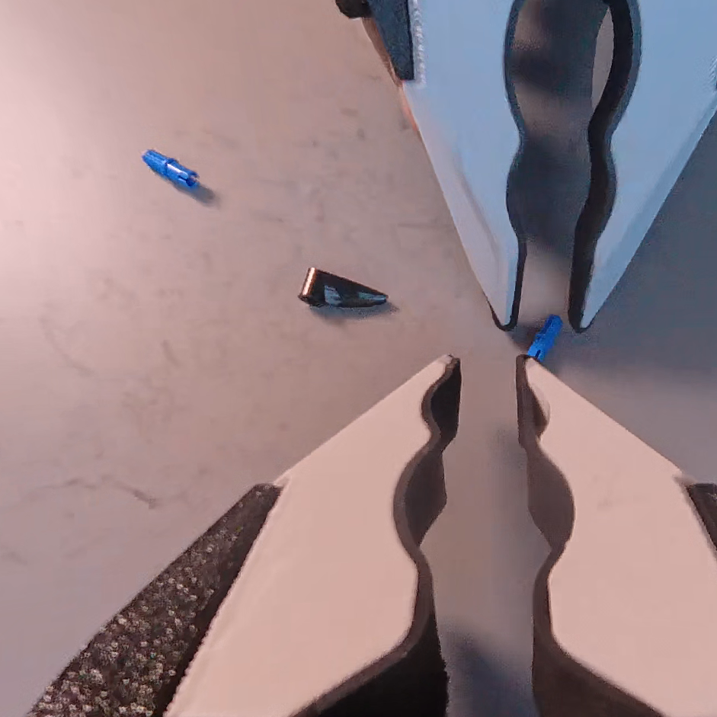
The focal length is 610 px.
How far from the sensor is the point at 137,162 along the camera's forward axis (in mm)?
200

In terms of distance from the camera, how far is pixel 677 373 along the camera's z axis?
161 millimetres

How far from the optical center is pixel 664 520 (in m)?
0.080

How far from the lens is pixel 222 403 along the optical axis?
172 millimetres

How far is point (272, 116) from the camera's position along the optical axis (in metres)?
0.202

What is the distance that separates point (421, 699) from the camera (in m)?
0.073

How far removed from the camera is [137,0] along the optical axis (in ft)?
0.719

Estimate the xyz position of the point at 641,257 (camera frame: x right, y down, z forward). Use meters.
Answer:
(0.086, -0.030, 0.175)

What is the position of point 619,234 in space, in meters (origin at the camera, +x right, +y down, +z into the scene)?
(0.064, -0.030, 0.141)

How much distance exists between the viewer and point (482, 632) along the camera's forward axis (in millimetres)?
144

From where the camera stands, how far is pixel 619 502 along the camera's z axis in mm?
85

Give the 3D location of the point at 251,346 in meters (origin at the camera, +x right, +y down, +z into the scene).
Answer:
(-0.025, -0.002, 0.177)
